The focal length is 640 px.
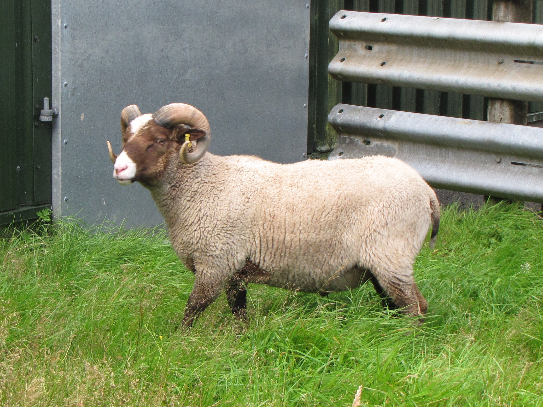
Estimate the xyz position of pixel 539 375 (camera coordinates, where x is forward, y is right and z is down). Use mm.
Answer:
(3277, 1367, 880)

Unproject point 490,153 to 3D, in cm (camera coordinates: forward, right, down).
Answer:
(562, 192, -44)

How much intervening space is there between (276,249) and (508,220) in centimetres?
255

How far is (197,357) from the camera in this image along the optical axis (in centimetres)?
338

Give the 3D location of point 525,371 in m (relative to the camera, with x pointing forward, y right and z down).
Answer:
(3.30, 1.30, 0.86)

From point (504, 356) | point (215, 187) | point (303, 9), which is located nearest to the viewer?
point (504, 356)

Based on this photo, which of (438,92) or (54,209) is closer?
(54,209)

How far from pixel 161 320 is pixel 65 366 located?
3.05 feet

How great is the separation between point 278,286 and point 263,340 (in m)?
0.69

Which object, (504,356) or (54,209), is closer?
(504,356)

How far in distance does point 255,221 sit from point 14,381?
1.73m

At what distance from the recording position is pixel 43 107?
207 inches

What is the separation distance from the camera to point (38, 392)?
268 cm

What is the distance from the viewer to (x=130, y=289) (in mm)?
4230

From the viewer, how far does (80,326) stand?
140 inches

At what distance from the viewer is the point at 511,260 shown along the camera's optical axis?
192 inches

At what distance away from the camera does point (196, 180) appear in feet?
13.6

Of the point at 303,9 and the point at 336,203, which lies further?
the point at 303,9

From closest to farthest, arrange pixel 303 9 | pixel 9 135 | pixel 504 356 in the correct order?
pixel 504 356 → pixel 9 135 → pixel 303 9

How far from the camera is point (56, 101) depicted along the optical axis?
5.23 metres

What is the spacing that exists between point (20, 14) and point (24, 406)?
348 cm

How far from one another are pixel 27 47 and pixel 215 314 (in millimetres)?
2770

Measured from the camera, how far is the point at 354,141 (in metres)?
6.41
